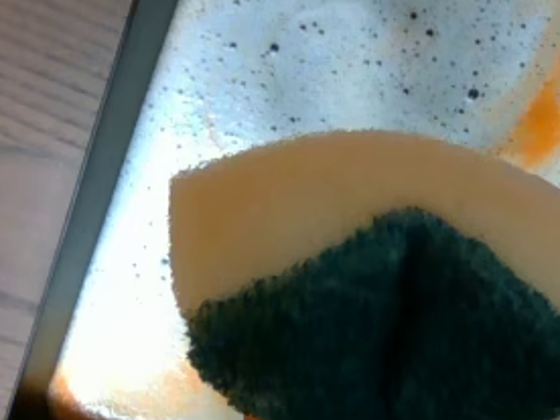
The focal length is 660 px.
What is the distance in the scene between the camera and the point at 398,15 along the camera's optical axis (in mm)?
228

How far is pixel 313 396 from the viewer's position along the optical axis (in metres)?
0.07

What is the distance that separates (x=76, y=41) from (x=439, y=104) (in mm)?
132

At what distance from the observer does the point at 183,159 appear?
0.827 ft

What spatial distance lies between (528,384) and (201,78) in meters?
0.19

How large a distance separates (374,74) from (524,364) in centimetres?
17.9

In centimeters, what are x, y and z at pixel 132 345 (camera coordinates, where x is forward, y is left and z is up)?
(28.5, 5.9, -5.6)

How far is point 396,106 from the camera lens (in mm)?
240

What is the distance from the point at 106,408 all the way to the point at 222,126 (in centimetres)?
13.7

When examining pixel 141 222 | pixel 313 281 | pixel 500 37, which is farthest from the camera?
pixel 141 222

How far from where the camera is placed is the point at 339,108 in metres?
0.24

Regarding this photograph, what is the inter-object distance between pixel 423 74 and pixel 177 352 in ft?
0.50

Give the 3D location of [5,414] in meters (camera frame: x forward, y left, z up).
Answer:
(0.294, 0.112, -0.085)

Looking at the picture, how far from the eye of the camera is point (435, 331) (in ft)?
0.23

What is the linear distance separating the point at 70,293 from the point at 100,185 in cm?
4.9

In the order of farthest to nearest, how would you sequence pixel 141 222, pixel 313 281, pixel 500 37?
pixel 141 222
pixel 500 37
pixel 313 281

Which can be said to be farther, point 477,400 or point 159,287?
point 159,287

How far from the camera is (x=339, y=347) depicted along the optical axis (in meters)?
0.07

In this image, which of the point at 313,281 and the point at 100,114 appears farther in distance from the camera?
the point at 100,114

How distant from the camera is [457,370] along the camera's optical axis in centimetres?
7.1

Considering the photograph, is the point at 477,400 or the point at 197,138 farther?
the point at 197,138

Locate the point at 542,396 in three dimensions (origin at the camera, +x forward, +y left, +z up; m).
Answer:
(0.071, -0.030, -0.021)

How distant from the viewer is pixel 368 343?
0.07m
